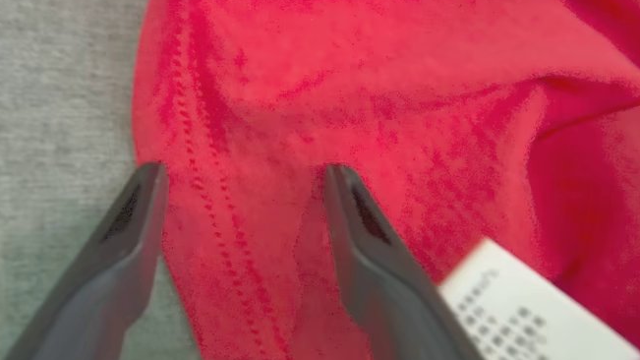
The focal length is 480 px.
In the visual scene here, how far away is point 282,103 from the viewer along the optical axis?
10.4 cm

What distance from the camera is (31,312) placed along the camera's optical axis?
84 millimetres

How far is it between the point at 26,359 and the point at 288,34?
0.08m

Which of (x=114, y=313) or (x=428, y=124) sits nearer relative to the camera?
(x=114, y=313)

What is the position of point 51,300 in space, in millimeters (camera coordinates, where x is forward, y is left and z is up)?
(65, 39, -18)

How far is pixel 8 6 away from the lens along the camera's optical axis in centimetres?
8.6

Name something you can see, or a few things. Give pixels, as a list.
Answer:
- white care label (538, 346)

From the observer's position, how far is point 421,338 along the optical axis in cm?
7.3

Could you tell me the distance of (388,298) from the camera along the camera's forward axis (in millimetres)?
79

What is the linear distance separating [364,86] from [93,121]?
60 mm

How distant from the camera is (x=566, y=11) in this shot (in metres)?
0.13

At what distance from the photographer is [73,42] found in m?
0.09

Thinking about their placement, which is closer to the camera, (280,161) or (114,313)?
(114,313)

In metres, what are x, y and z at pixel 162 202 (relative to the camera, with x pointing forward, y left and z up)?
(0.090, 0.030, -0.004)

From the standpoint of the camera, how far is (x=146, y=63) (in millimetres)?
95

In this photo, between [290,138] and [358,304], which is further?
[290,138]

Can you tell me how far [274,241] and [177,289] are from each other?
23 mm

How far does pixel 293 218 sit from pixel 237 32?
0.04m
